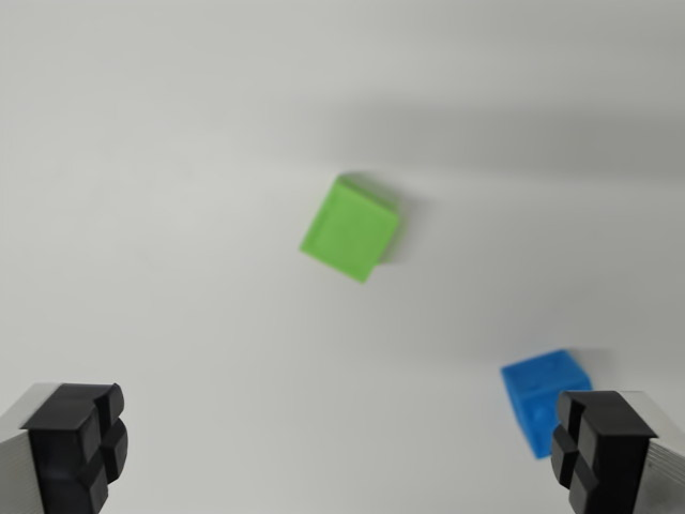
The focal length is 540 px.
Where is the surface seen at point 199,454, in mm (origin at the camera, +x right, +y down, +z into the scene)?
(-132, 171, 477)

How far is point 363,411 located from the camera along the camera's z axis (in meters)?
0.462

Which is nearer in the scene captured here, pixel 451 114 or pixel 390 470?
pixel 451 114

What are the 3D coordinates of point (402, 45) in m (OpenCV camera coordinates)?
(0.038, -0.156, 0.399)

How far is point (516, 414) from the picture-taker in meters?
0.441

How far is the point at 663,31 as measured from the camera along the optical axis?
39.1cm

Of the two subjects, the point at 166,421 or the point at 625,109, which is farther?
the point at 166,421

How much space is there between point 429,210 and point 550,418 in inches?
7.00

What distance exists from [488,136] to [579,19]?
0.331ft

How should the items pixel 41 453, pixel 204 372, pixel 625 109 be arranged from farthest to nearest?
pixel 204 372
pixel 625 109
pixel 41 453

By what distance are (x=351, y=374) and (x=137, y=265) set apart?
0.197 meters

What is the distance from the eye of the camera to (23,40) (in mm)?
407

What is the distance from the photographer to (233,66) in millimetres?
406

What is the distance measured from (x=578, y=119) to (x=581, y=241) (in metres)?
0.092

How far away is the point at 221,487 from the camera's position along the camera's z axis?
0.483 m

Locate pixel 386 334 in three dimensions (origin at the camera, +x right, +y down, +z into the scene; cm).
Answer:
(3.0, 6.3, 44.6)

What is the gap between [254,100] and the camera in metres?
0.411

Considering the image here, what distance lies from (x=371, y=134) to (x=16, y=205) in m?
0.288

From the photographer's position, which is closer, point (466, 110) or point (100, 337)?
point (466, 110)

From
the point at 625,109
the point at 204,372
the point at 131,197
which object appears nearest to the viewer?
the point at 625,109

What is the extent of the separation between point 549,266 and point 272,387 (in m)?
0.248

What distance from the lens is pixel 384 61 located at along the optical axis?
401mm

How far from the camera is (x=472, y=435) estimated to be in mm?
462
